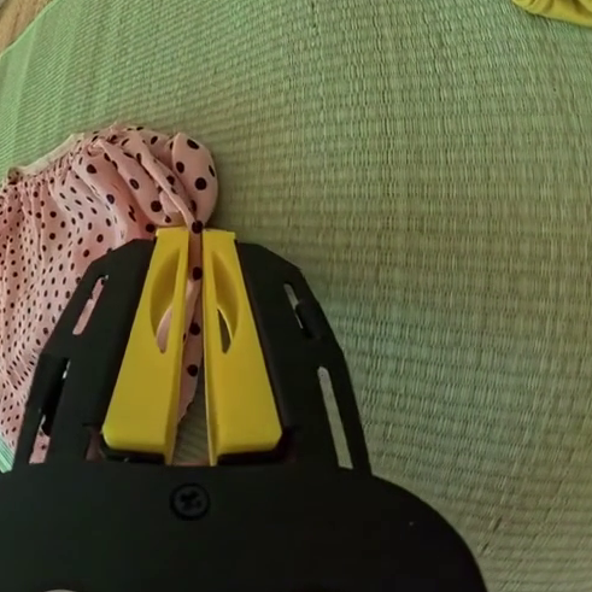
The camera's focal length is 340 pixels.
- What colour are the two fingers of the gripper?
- Yellow
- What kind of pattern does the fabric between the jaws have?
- Dark polka dots
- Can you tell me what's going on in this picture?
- A black gripper with yellow fingers is pinching a piece of pink fabric with dark polka dots on a green woven mat.
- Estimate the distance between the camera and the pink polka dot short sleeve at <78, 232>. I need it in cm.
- About 23.6 centimeters.
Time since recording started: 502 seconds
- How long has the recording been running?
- The recording has been running for 502 seconds.
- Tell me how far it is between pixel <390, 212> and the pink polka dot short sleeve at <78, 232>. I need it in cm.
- About 23.9 centimeters.
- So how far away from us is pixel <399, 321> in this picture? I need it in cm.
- About 14.9 centimeters.
